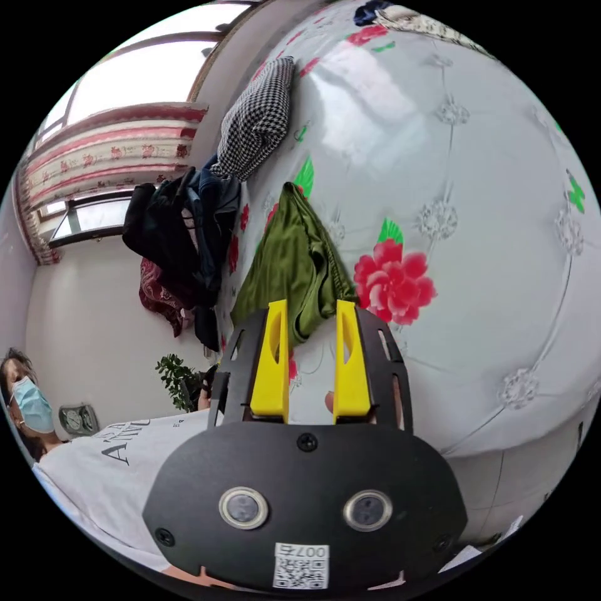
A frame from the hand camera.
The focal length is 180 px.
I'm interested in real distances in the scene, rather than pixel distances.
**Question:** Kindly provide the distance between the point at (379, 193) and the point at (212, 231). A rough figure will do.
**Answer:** It comes to 76 cm.

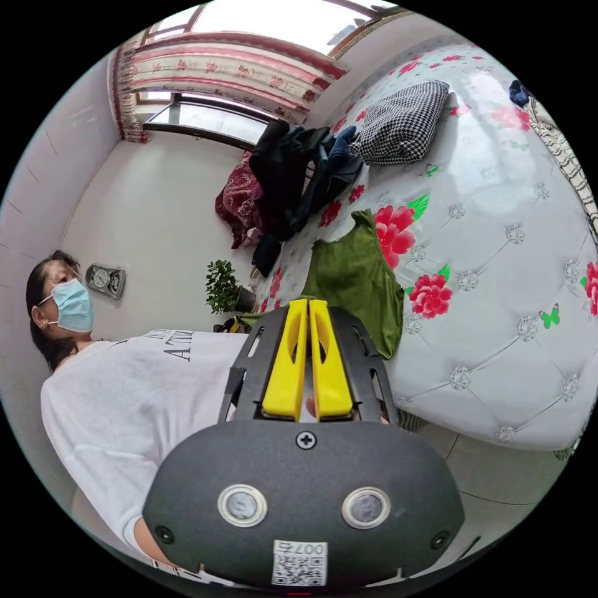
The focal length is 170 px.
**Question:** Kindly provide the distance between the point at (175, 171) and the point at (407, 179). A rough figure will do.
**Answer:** It comes to 290 cm.

